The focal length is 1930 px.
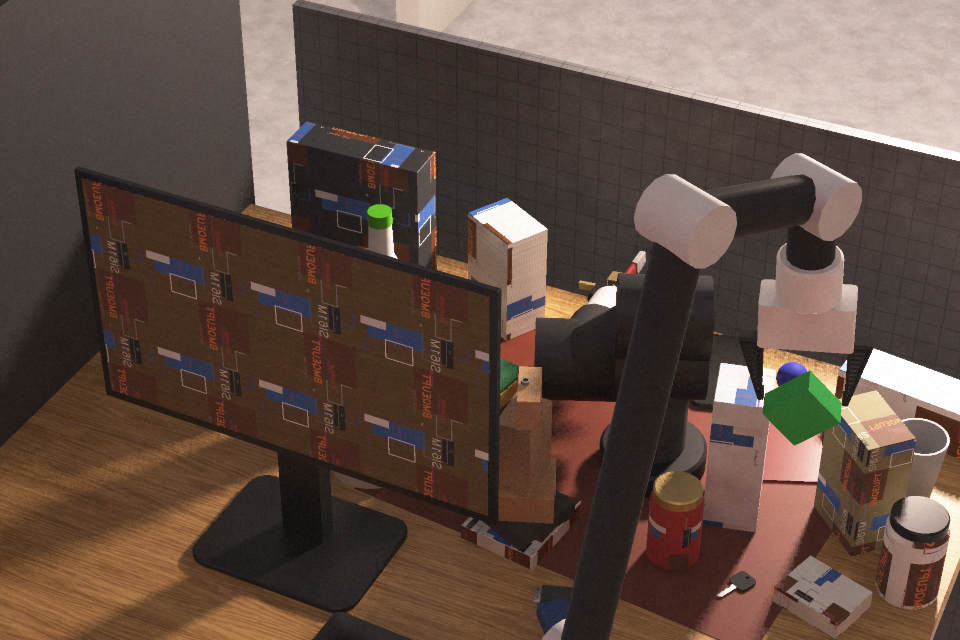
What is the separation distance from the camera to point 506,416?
2.223m

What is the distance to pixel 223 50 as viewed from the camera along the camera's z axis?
8.883 ft

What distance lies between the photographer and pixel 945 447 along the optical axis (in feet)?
7.604

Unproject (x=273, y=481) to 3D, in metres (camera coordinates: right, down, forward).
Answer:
(-0.256, 0.200, 2.389)

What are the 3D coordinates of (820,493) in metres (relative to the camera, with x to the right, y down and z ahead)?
(0.414, 0.211, 2.344)

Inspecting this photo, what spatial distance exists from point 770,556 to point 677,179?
29.59 inches

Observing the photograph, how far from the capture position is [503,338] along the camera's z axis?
2636 mm

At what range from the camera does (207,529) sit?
2.320 metres

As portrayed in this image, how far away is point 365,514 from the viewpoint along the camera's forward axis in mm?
2342

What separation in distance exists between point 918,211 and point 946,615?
0.728 m

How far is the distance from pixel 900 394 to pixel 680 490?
38.3 cm

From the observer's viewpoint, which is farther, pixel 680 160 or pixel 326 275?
pixel 680 160

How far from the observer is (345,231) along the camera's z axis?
2.566m

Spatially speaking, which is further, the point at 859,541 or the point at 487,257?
the point at 487,257

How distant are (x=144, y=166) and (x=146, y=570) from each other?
1.960ft

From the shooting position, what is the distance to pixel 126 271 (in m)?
2.177

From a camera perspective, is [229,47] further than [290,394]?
Yes
